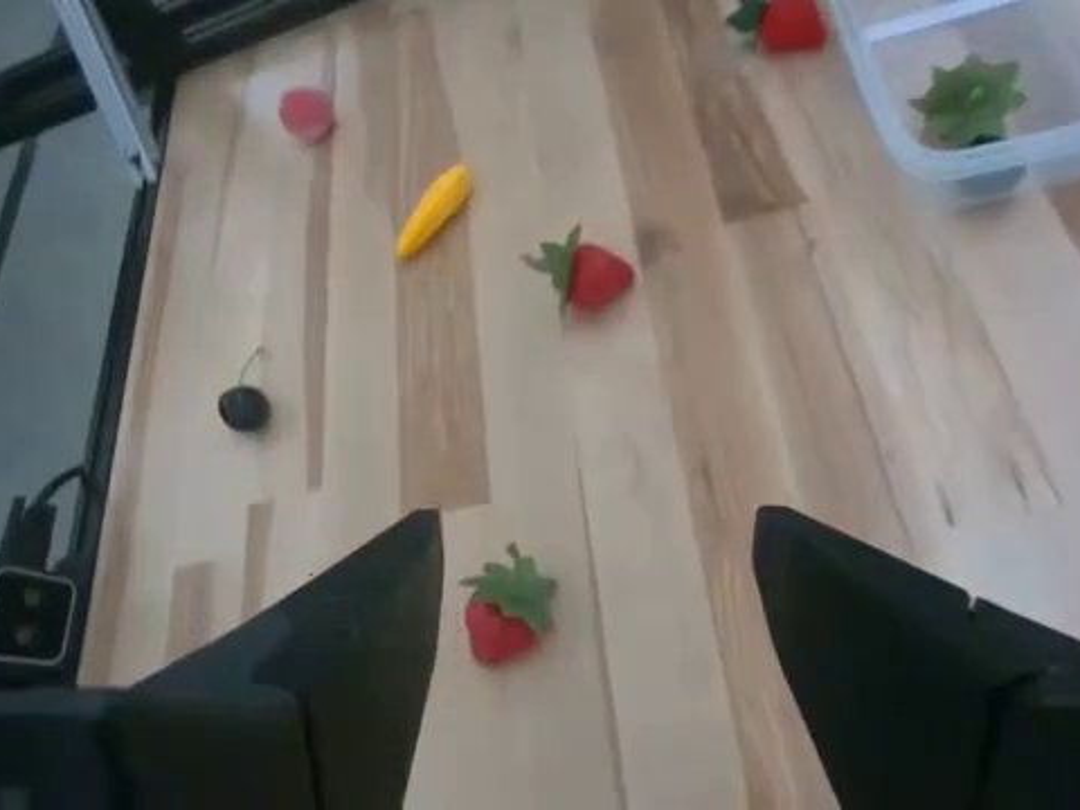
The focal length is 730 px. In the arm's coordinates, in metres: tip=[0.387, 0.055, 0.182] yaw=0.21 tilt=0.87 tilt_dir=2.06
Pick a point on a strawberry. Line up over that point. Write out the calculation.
Strawberry: at (507, 610)
Spot straight below the gripper: (714, 678)
Error right in the image: about -0.077 m
Error up in the image: about 0.027 m
Image right, in the arm's axes = (cos(yaw), sin(yaw)) = (cos(0.21), sin(0.21)) = (0.978, 0.208)
Image up, in the arm's axes = (-sin(yaw), cos(yaw)) = (-0.208, 0.978)
Move = error right * image right + error up * image up = -0.077 * (0.978, 0.208) + 0.027 * (-0.208, 0.978) = (-0.081, 0.010) m
Target = tip + move = (0.387, 0.055) + (-0.081, 0.010) = (0.306, 0.065) m
Length of the move = sqrt((-0.081)^2 + 0.010^2) = 0.082 m
Lined up already (within 0.02 m)? 0.082 >= 0.02, so no
